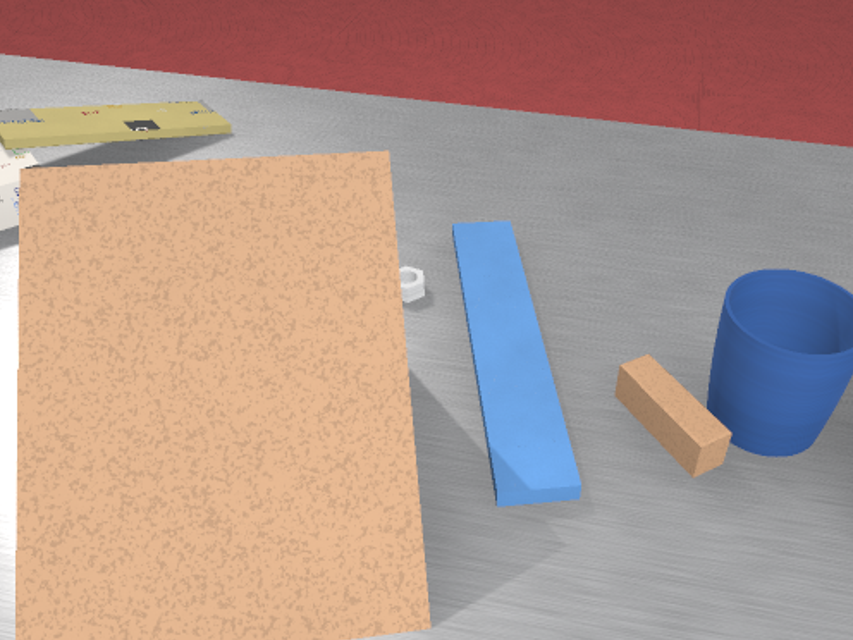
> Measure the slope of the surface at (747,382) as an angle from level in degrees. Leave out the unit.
87
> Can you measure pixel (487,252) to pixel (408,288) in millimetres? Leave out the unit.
49
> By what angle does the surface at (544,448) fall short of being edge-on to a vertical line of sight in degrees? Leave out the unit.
90
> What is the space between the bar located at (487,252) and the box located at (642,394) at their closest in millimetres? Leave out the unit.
26
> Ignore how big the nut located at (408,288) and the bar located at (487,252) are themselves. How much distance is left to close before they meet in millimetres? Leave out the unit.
18
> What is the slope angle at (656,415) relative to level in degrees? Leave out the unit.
89
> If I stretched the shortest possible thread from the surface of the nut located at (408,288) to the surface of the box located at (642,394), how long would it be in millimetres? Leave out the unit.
107
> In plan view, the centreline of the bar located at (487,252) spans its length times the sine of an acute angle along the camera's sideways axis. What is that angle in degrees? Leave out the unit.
2
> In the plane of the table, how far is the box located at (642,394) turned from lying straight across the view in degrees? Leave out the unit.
64
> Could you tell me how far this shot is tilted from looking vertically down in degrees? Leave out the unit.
51
